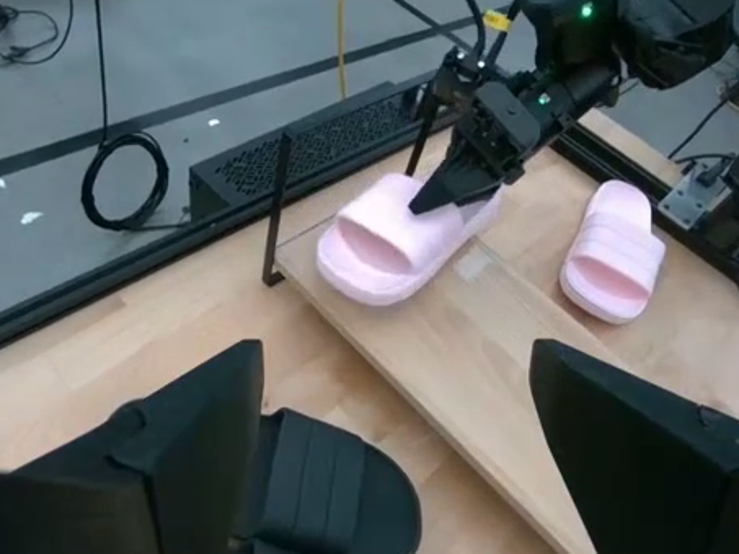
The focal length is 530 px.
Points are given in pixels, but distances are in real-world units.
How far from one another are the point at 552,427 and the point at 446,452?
0.389 meters

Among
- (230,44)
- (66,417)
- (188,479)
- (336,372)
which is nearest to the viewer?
(188,479)

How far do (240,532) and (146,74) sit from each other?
2.224m

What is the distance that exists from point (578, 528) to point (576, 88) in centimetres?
34.7

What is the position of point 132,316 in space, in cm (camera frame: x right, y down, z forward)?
(-21.0, 3.6, 46.2)

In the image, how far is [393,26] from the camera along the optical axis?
2.987 metres

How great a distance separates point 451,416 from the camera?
43.2 cm

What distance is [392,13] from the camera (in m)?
3.067

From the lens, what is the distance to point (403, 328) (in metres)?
0.473

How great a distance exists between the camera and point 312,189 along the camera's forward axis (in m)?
0.614

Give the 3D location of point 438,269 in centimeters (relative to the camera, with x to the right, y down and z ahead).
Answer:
(6.1, -0.7, 47.9)

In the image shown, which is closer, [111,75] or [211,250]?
[211,250]

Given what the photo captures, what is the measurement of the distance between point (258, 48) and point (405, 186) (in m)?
2.286

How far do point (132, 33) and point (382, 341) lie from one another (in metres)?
2.403

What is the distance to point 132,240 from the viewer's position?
1.608 m

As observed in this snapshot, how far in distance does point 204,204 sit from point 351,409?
0.684 m

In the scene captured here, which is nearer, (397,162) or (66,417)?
(66,417)

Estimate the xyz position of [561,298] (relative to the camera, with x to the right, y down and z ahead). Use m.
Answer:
(0.226, 0.026, 0.629)

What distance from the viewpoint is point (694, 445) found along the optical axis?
65 mm

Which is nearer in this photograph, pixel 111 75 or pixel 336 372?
pixel 336 372

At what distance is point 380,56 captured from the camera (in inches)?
107.99

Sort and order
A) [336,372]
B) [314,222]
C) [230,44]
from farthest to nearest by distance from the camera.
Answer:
[230,44] > [314,222] > [336,372]

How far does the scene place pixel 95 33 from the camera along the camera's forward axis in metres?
2.217
